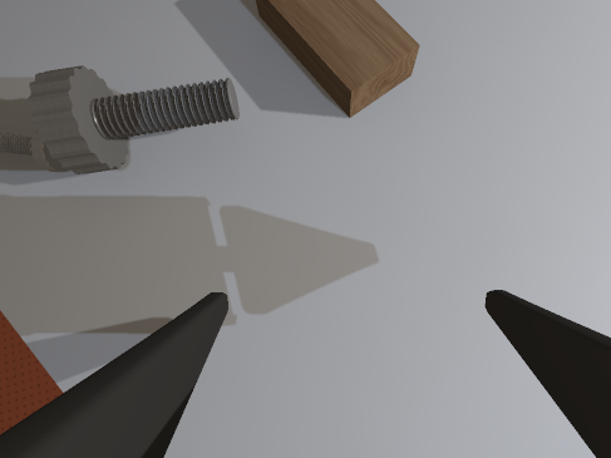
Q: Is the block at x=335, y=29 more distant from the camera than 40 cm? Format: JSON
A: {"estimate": false}
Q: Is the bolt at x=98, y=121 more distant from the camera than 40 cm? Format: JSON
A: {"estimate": false}
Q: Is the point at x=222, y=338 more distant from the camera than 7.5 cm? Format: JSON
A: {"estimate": true}
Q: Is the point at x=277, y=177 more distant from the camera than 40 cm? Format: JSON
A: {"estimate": false}
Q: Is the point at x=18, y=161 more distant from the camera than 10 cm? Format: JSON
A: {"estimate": true}
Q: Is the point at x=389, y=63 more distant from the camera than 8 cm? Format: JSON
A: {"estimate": true}
